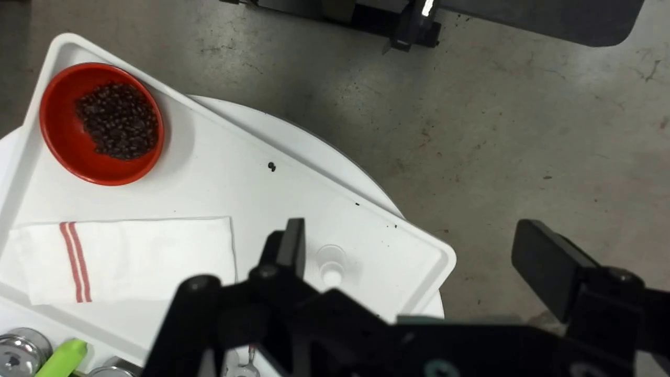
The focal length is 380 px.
| depth of the salt cellar at (332, 276) (mm) | 548 |
| nearer the camera, the spot at pixel (605, 319) or the spot at pixel (450, 317) | spot at pixel (605, 319) |
| 3D dist the salt cellar at (332, 276) to the spot at pixel (389, 292) (mm) | 133 |
| which farther the spot at pixel (247, 352) vs the spot at pixel (406, 154) | spot at pixel (406, 154) |
| the spot at pixel (317, 45) to the spot at pixel (605, 319) dist (mm) | 1243 |
| deeper object, the spot at pixel (540, 43) vs the spot at pixel (389, 292) | spot at pixel (540, 43) |
| the spot at pixel (317, 45) range from camera (mm) | 1226 |
| point-to-point distance the spot at pixel (540, 43)–the spot at pixel (450, 317) (mm) | 1008 |
